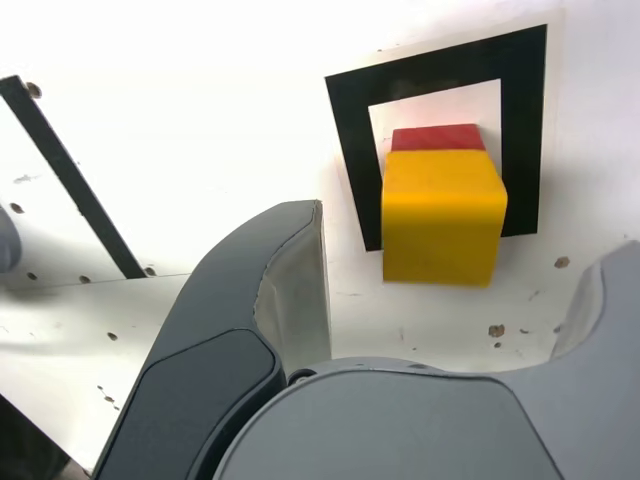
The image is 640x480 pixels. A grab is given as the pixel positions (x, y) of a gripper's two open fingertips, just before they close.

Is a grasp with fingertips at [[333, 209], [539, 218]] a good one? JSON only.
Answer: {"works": true}

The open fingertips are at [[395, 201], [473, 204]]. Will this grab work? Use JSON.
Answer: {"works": false, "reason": "too_narrow"}

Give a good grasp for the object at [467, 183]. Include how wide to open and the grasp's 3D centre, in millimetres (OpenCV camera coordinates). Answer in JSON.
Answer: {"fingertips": [[357, 201], [515, 203]], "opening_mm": 62, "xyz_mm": [48, -15, 159]}

